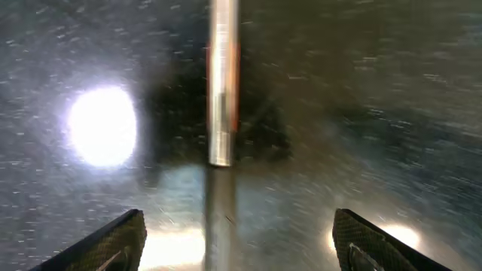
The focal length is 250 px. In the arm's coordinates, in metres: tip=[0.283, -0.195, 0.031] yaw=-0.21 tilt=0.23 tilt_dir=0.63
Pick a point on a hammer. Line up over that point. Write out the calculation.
Hammer: at (221, 83)
Spot straight below the gripper: (235, 190)
Gap right in the image ≈ -0.007 m
Gap up in the image ≈ 0.050 m
Image right, in the arm's axes = (cos(yaw), sin(yaw)) = (cos(-0.21), sin(-0.21)) = (0.978, -0.208)
Image up, in the arm's axes = (-sin(yaw), cos(yaw)) = (0.208, 0.978)
Move = gap right × image right + gap up × image up = -0.007 × (0.978, -0.208) + 0.050 × (0.208, 0.978) = (0.004, 0.050) m
Target = tip + move = (0.283, -0.195) + (0.004, 0.050) = (0.287, -0.145) m
Distance to move = √(0.004² + 0.050²) = 0.050 m
Lined up before moving (within 0.02 m)? 0.050 ≥ 0.02, so no
